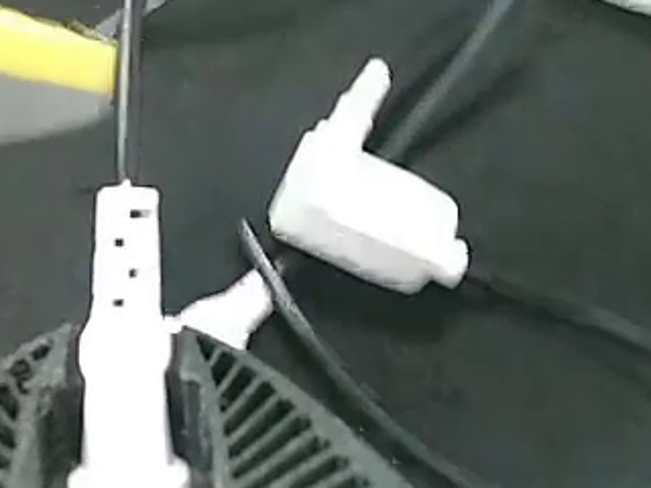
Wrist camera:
Prompt: At what distance from the camera does the surface at <293, 409> appear?
A) 9.7 in
B) 4.4 in
C) 2.0 in
Response: B) 4.4 in

Prompt: What is the depth value of the white outlet socket at <371, 208>?
A) 10.5 in
B) 19.8 in
Response: A) 10.5 in

Prompt: How far away does the white plug at <121, 421> sit from the point where this was shot?
A) 8.8 in
B) 1.4 in
C) 4.8 in
D) 2.6 in
Response: C) 4.8 in

Prompt: The surface at <271, 192> is less than 16 in from camera, true?
A) Yes
B) No
Response: A) Yes

Prompt: Quick one: depth of the surface at <328, 405>?
A) 10.5 in
B) 6.5 in
Response: A) 10.5 in

Prompt: How far does the surface at <267, 456> lie from the point of view of this shot?
A) 1.1 in
B) 2.1 in
C) 4.2 in
D) 8.2 in
Response: C) 4.2 in

Prompt: Compute the depth of the surface at <19, 234> in camera coordinates.
A) 11.2 in
B) 23.6 in
Response: A) 11.2 in

Prompt: I wonder if the surface at <365, 407> is further away from the camera than the surface at <631, 21>.
A) Yes
B) No
Response: B) No

